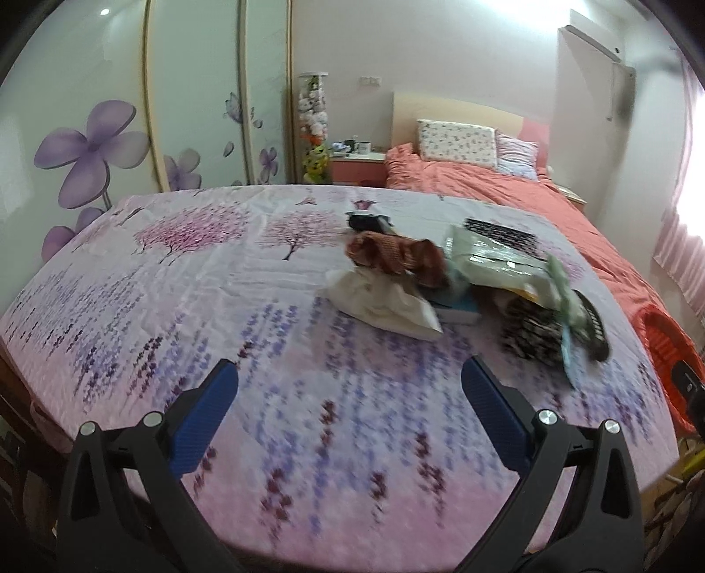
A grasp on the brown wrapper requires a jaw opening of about 3 centimetres.
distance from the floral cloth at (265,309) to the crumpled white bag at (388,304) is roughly 12 centimetres
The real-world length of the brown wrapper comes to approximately 9 centimetres.
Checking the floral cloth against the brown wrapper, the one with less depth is the brown wrapper.
